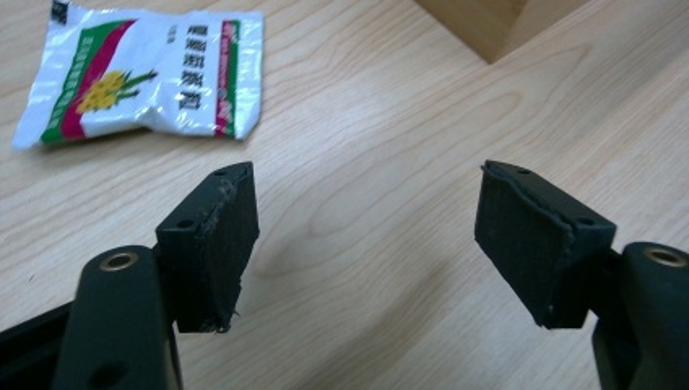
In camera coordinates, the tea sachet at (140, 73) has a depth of 13 cm.
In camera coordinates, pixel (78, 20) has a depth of 14 cm.
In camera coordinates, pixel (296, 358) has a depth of 10 cm.
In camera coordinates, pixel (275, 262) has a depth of 11 cm.
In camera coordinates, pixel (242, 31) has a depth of 14 cm.
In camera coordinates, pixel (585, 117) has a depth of 14 cm.
